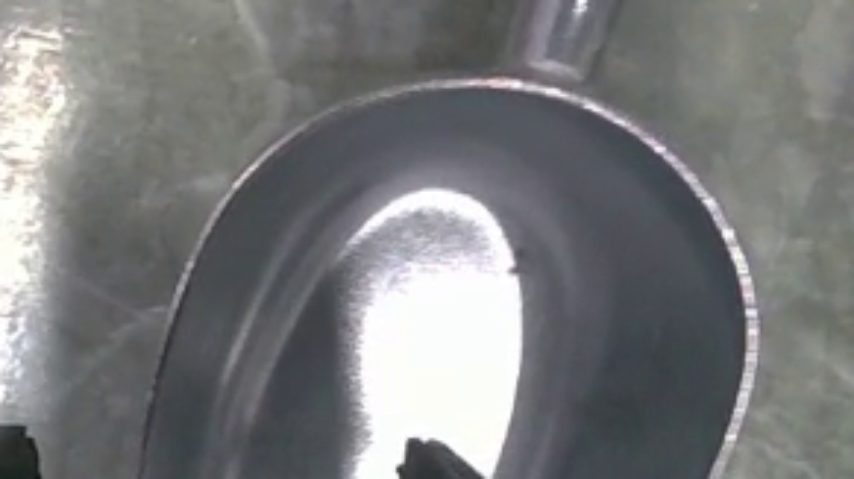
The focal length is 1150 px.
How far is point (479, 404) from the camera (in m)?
0.189
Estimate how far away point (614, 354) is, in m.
0.172
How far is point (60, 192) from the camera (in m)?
0.190
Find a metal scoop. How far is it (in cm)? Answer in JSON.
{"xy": [479, 263], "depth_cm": 18.2}
